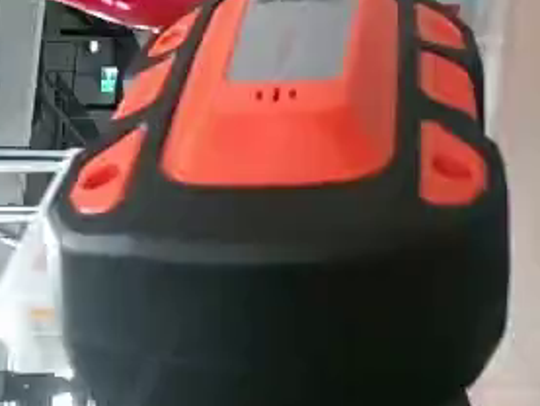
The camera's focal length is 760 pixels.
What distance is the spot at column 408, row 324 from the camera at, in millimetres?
79 millimetres
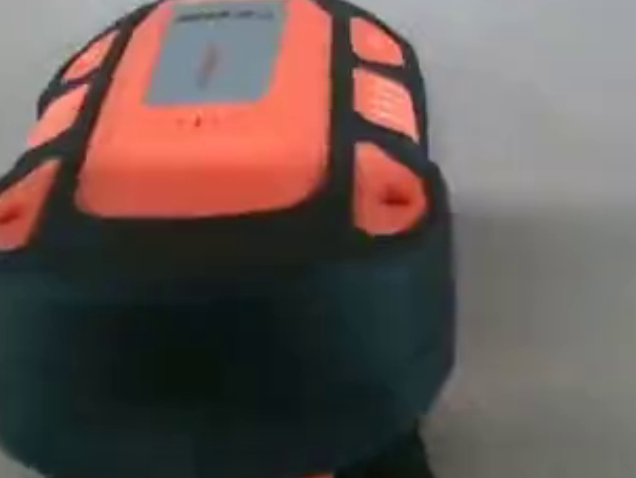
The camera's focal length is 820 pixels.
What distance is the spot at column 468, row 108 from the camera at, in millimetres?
179 millimetres
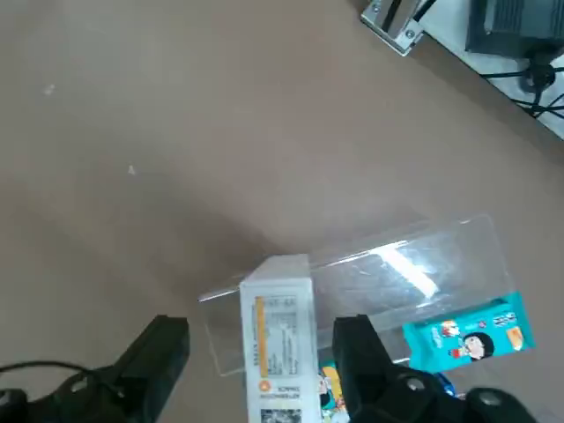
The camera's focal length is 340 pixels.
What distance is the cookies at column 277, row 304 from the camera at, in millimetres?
168 millimetres
